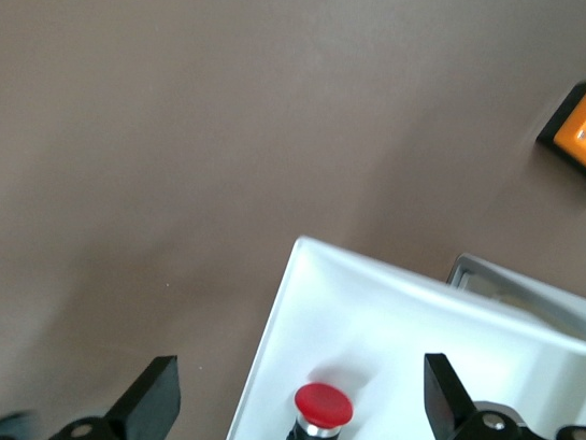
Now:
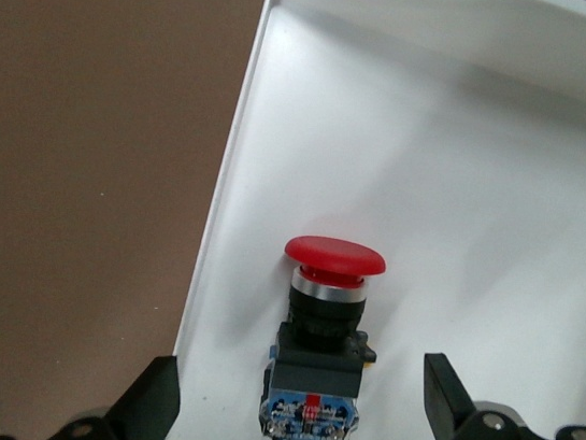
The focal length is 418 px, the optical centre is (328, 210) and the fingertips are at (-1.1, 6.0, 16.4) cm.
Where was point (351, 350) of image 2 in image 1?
out of view
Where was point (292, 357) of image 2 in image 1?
out of view
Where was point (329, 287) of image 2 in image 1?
[317, 427]
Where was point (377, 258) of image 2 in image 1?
[348, 411]
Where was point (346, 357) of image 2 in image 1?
out of view
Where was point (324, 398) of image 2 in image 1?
out of view
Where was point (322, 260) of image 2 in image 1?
[314, 412]
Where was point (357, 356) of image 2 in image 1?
out of view
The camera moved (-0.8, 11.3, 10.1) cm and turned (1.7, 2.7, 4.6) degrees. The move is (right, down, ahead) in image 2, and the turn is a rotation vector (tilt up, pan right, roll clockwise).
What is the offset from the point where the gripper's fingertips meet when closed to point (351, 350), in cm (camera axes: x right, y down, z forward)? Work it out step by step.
Match in image 1: out of view, so can't triangulate
Depth ≈ 15.5 cm
Right of the camera = (x - centre x) × depth / focal length = (351 - 328) × 15.5 / 418 = 0.9 cm
Down from the camera = (y - centre y) × depth / focal length = (350 - 210) × 15.5 / 418 = 5.2 cm
Offset = (right, down, depth) - fingertips = (0.9, 5.2, 15.5) - (-1.1, 6.0, 16.4) = (2.0, -0.8, -0.9) cm
Would closing now pinch that exact spot? yes
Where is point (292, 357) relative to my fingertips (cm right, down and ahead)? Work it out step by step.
Match in image 1: out of view, so can't triangulate
Depth ≈ 14.9 cm
Right of the camera = (x - centre x) × depth / focal length = (292 - 328) × 14.9 / 418 = -1.3 cm
Down from the camera = (y - centre y) × depth / focal length = (357 - 210) × 14.9 / 418 = 5.2 cm
Offset = (right, down, depth) - fingertips = (-1.3, 5.2, 14.9) - (-1.1, 6.0, 16.4) = (-0.2, -0.8, -1.5) cm
Would closing now pinch that exact spot? yes
